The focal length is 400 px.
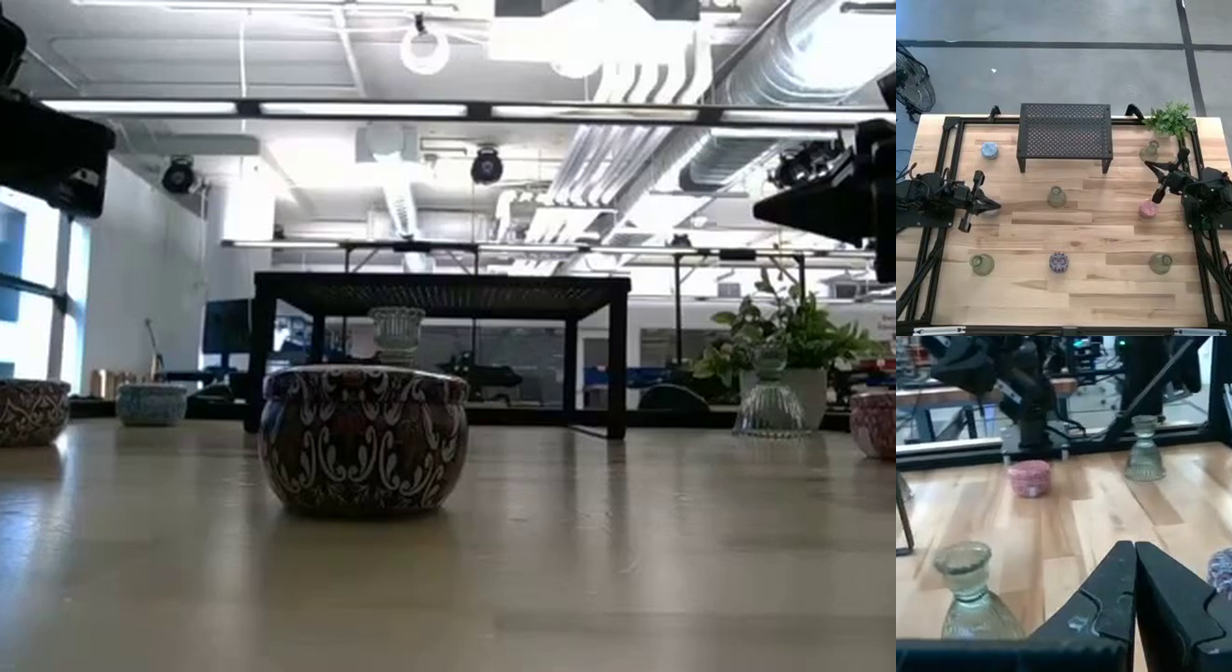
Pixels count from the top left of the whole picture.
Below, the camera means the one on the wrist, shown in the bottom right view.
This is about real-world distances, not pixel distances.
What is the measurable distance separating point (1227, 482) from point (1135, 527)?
0.665 ft

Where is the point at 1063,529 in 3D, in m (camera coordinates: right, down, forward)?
(0.000, 0.031, 0.499)

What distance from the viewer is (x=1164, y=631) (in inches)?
2.88

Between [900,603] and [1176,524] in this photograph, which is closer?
[900,603]

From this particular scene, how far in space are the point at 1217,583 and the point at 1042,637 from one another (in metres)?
0.299

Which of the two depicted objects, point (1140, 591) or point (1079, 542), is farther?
point (1079, 542)

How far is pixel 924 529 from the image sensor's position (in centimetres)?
53.4

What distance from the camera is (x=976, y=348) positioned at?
54.2 cm

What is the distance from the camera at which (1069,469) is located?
2.279ft

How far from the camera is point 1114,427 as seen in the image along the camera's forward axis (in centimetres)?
74.9

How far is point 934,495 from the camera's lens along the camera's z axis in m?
0.633

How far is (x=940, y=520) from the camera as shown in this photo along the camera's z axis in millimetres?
553

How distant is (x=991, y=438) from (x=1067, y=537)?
0.427 meters

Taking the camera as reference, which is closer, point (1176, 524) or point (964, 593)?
point (964, 593)

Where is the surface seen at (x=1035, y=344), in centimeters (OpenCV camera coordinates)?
(-4.5, -25.8, 64.2)

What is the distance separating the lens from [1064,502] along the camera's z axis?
57.3 cm

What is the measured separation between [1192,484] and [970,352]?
368 mm
